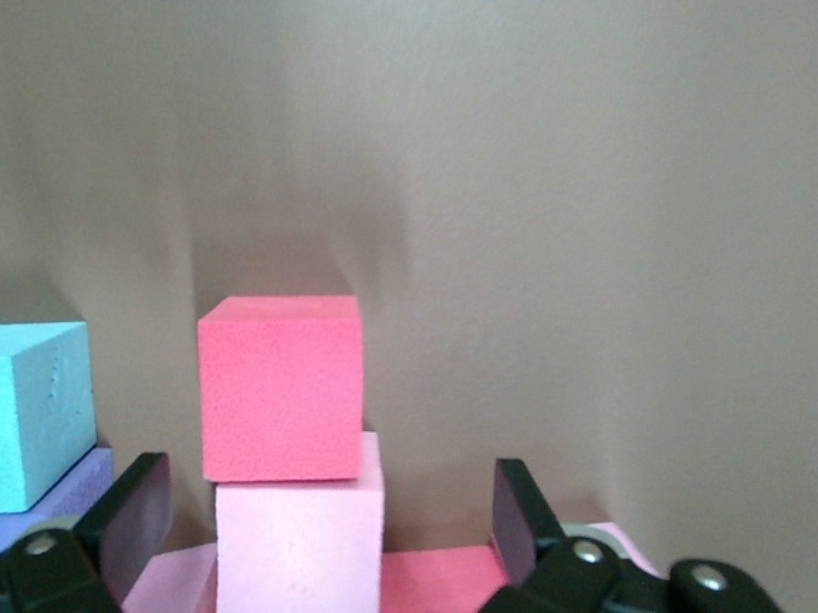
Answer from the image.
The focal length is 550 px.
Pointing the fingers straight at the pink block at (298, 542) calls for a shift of 14 mm left and 33 mm down.
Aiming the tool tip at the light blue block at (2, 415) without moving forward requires 118 mm left and 12 mm up.
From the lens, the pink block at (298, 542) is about 193 mm away.
